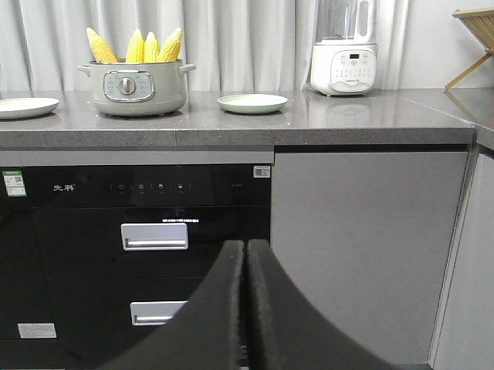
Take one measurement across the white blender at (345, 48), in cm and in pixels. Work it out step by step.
Actual size ≈ 20.4 cm
Edge pixels: (313, 48), (377, 48)
Size in the image = 377 - 313 = 64 px
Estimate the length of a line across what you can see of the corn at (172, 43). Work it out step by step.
Actual size ≈ 9.3 cm
Edge pixels: (165, 61), (180, 27)
Size in the image = √((180 - 165)² + (61 - 27)²) = 37 px
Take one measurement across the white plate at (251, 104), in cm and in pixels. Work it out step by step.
Actual size ≈ 17.7 cm
Edge pixels: (219, 104), (285, 104)
Size in the image = 285 - 219 = 66 px
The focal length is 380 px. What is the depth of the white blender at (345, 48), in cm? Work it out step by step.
Depth = focal length · actual size / size in the image = 380 · 20.4 / 64 = 121.1 cm
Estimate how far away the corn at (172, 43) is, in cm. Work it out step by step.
Depth = focal length · actual size / size in the image = 380 · 9.3 / 37 = 95.5 cm
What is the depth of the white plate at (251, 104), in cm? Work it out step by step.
Depth = focal length · actual size / size in the image = 380 · 17.7 / 66 = 101.9 cm
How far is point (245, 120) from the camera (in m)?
0.95
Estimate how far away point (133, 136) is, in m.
0.88
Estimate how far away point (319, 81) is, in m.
1.31
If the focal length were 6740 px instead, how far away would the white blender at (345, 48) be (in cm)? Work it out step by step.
Depth = focal length · actual size / size in the image = 6740 · 20.4 / 64 = 2148.4 cm
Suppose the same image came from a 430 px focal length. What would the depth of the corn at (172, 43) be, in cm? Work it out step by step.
Depth = focal length · actual size / size in the image = 430 · 9.3 / 37 = 108.1 cm
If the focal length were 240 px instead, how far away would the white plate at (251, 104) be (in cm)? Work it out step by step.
Depth = focal length · actual size / size in the image = 240 · 17.7 / 66 = 64.4 cm
